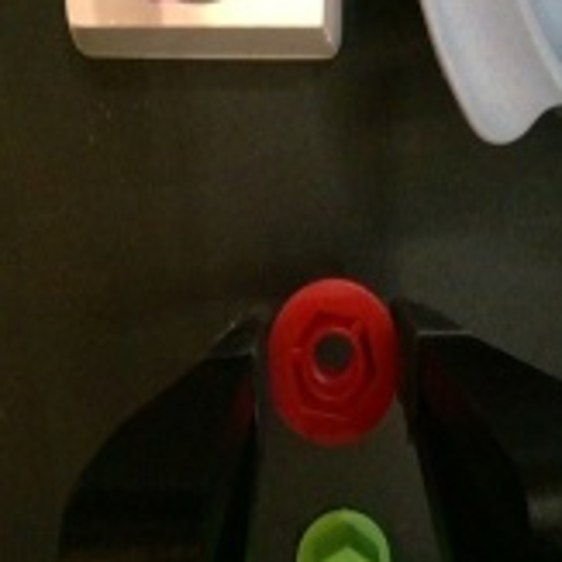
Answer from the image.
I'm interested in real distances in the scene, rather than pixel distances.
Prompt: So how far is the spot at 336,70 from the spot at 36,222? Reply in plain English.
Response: About 94 mm apart.

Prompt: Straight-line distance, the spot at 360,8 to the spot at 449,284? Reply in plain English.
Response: I'd say 66 mm.

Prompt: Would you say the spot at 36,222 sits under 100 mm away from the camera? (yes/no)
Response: No.

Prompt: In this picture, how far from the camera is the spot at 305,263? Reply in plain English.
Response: Somewhere near 160 mm.

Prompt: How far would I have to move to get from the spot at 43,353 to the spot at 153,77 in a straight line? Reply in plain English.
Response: approx 71 mm

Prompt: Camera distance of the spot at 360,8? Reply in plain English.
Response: That's 150 mm.

